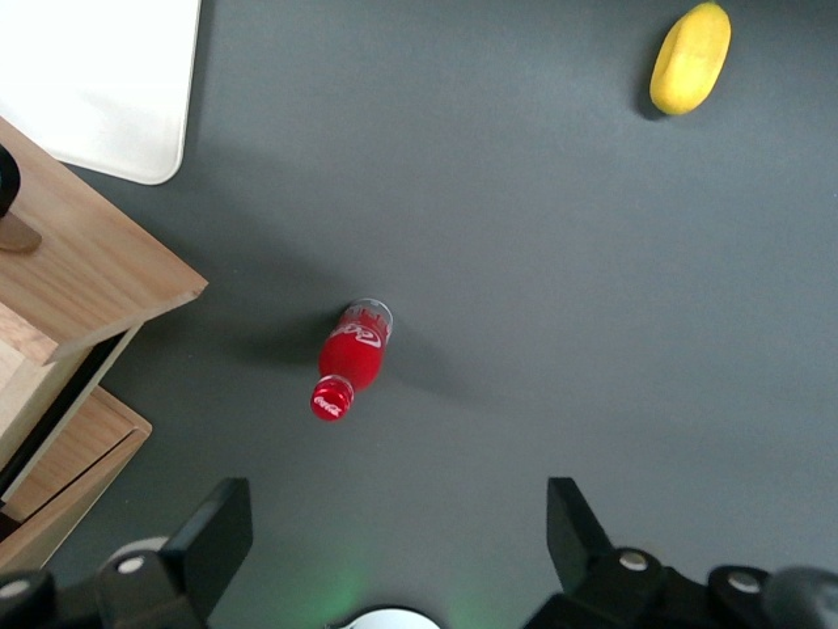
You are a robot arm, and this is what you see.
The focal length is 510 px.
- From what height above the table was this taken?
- 0.511 meters
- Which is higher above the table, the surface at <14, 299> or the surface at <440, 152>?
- the surface at <14, 299>
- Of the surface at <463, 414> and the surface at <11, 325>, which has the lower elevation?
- the surface at <463, 414>
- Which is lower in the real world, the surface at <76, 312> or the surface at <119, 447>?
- the surface at <119, 447>
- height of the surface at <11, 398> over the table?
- 0.294 meters
